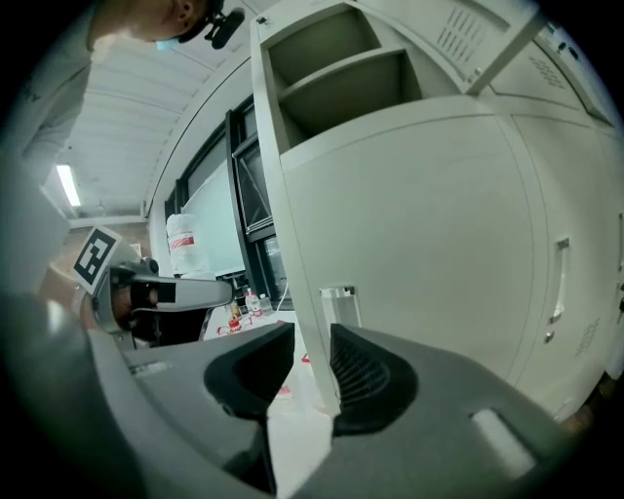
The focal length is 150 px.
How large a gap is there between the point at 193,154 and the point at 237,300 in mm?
2210

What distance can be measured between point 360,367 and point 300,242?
0.134 m

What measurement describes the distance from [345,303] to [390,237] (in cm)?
8.3

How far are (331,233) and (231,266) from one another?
162.8cm

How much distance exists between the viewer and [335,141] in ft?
0.446

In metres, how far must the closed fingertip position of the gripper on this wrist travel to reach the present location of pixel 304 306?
0.073

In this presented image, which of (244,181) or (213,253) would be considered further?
(213,253)

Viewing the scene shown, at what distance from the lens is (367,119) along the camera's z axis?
0.388ft

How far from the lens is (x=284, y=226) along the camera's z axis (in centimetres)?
17.8

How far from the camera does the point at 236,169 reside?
1188 mm

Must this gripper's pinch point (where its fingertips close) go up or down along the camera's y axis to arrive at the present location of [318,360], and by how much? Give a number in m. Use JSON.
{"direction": "down", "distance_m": 0.103}

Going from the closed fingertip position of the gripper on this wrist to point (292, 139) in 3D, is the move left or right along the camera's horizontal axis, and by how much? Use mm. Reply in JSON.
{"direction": "left", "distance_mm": 25}

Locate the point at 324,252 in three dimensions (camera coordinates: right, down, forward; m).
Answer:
(0.013, 0.004, 0.157)

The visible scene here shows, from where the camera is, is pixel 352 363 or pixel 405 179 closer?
pixel 352 363

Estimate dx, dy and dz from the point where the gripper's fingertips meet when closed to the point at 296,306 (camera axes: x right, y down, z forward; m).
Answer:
(-0.013, 0.021, 0.076)

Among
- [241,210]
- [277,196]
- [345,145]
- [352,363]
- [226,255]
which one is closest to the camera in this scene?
[352,363]

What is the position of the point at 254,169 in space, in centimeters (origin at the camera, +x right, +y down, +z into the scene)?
(-54.7, -76.7, 124.2)

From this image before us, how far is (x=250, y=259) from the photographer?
3.968 ft

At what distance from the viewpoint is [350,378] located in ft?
0.227

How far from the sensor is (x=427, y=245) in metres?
0.112

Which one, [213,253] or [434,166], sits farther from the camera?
[213,253]

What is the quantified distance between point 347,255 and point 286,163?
135 millimetres

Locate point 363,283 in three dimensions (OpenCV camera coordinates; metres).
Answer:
(0.051, 0.034, 0.142)

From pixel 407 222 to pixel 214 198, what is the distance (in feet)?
6.322

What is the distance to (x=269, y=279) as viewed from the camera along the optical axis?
1.355m

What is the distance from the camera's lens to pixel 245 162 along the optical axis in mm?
1226

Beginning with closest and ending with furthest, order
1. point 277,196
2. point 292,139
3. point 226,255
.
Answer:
point 277,196
point 292,139
point 226,255
